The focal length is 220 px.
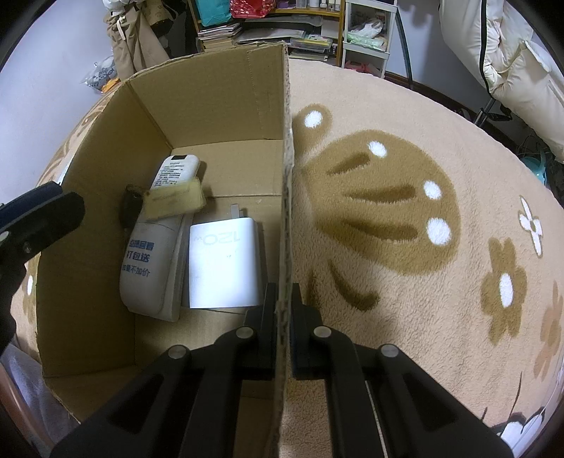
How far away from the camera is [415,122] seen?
225 millimetres

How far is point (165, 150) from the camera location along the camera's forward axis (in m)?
0.20

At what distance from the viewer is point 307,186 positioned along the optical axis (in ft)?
0.63

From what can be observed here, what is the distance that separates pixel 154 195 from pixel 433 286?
246 mm

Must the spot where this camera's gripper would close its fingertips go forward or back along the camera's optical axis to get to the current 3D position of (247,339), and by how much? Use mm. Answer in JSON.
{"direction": "back", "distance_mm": 55}

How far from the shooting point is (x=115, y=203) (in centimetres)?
14.2

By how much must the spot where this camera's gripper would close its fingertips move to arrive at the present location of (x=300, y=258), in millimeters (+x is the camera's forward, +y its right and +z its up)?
(40, 14, 18)

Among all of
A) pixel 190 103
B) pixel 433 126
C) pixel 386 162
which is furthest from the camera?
pixel 433 126

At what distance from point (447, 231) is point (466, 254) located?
0.03 m

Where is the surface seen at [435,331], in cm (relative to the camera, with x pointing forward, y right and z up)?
(13.6, 13.0, -8.2)

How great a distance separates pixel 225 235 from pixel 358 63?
112.5cm

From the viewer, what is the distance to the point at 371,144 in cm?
20.6

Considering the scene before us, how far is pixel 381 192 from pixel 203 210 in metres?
0.16

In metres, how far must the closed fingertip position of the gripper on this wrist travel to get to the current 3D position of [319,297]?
0.04

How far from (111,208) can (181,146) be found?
0.371 feet

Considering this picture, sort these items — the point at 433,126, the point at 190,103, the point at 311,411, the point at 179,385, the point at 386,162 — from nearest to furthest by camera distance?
1. the point at 179,385
2. the point at 311,411
3. the point at 190,103
4. the point at 386,162
5. the point at 433,126

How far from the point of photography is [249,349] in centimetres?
7.3

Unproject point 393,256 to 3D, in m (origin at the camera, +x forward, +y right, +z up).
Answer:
(0.163, 0.094, -0.018)

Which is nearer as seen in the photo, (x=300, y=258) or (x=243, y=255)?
(x=243, y=255)

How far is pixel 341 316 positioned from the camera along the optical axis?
150 mm

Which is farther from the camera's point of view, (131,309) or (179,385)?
(131,309)

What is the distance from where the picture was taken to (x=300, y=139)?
8.38 inches

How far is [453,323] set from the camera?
0.14 meters

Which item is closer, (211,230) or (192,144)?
(211,230)

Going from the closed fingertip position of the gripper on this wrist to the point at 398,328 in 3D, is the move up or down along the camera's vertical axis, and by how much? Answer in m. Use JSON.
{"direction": "down", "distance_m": 0.038}

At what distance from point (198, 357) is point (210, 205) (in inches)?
5.68

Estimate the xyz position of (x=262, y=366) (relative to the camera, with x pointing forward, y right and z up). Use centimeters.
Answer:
(6.6, -0.6, -4.6)
